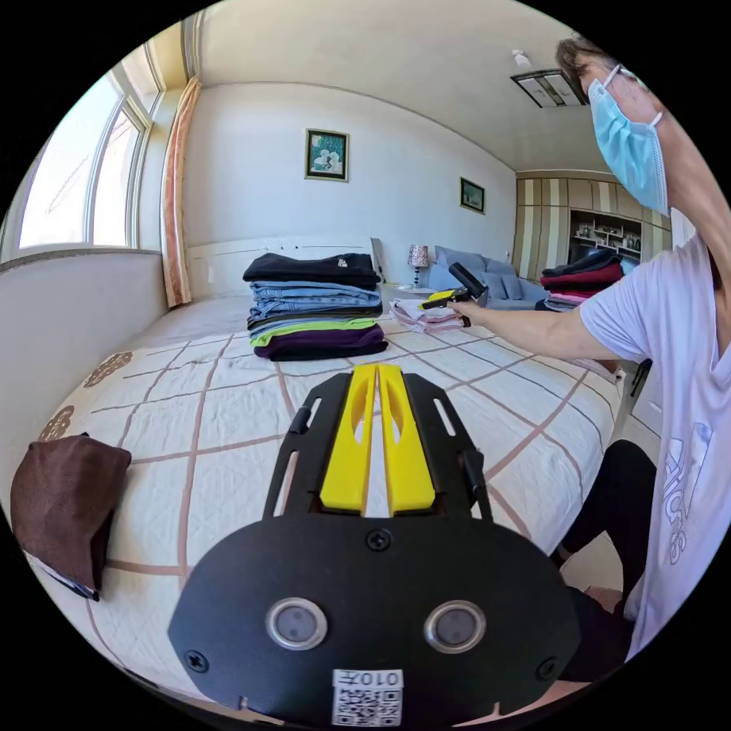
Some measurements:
Which sits in front relative to the camera, the surface at 316,202 or the surface at 523,230?
the surface at 316,202
For my depth test, please say which of the surface at 493,276 and the surface at 377,227 is the farther object.
the surface at 493,276
Compute the depth of the surface at 430,431 in camera coordinates.
roughly 0.3 ft
